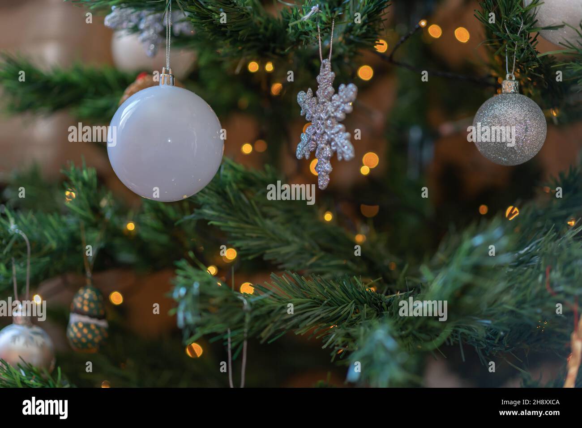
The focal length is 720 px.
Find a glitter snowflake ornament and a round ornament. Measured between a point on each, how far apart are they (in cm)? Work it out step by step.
Glitter snowflake ornament: pixel (326, 122), depth ~ 50.5 cm
Round ornament: pixel (165, 141), depth ~ 48.6 cm
Offset in the image plane ~ 11.0 cm
Depth offset = 50.5 - 48.6 = 1.9 cm
Distance = sqrt(offset in the image plane**2 + depth offset**2) = sqrt(11.0**2 + 1.9**2) = 11.2 cm
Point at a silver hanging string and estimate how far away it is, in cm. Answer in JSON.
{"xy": [514, 52], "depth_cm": 50.0}
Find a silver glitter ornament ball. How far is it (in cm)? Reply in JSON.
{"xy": [508, 127], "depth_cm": 50.3}
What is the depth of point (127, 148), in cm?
48.8
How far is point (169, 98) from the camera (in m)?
0.493
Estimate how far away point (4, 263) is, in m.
0.601
